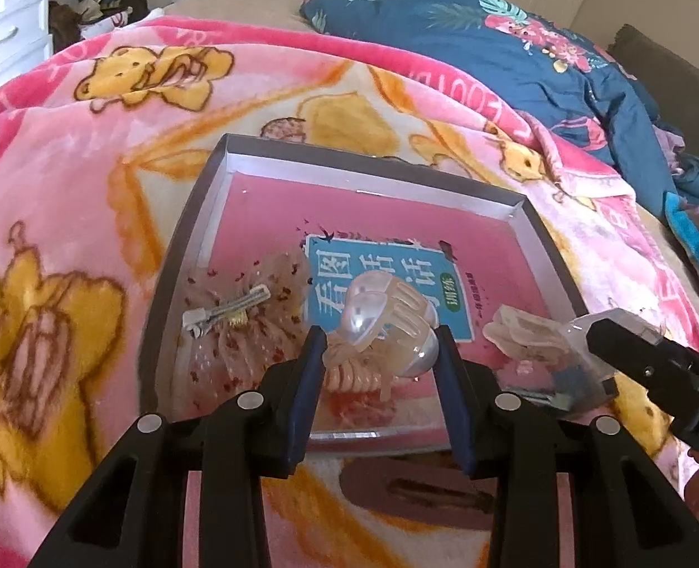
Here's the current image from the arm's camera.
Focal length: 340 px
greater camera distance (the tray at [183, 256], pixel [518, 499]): The tray at [183, 256]
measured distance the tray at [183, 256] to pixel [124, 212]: 9 cm
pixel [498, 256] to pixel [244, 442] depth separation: 23 cm
